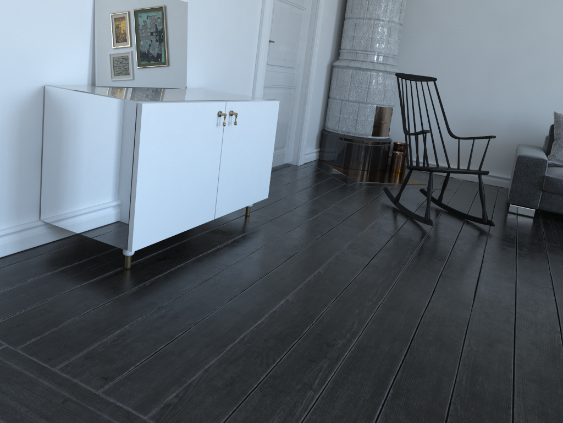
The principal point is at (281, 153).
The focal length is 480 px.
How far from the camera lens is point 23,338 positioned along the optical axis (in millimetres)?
1528

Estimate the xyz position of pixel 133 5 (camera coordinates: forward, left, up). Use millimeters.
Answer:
(2467, 755, 755)

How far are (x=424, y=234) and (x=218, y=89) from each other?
1670mm

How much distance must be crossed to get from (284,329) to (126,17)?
5.50ft

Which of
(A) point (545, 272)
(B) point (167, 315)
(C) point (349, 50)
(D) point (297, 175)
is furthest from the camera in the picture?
(C) point (349, 50)

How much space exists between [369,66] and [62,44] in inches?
128

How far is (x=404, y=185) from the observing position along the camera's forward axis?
3.62 meters

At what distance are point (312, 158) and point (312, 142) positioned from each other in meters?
0.18

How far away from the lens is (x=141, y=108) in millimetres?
1876

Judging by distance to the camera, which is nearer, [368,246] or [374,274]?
[374,274]

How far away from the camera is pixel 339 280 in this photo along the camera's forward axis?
2243 mm

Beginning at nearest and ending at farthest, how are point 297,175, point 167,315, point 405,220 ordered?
point 167,315 → point 405,220 → point 297,175

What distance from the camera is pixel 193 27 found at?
9.71 ft

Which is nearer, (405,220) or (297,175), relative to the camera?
(405,220)

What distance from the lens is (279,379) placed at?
148 centimetres

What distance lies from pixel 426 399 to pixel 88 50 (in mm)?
2004

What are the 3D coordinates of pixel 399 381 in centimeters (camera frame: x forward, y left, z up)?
(154, -38, -72)

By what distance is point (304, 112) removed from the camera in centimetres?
472

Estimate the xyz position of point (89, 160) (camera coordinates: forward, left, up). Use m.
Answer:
(2.03, 0.81, -0.03)

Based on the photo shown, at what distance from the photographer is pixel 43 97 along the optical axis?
83.4 inches

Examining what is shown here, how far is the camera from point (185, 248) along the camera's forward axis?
94.5 inches

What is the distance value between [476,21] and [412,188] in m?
1.92

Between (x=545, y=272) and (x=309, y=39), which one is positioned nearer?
(x=545, y=272)
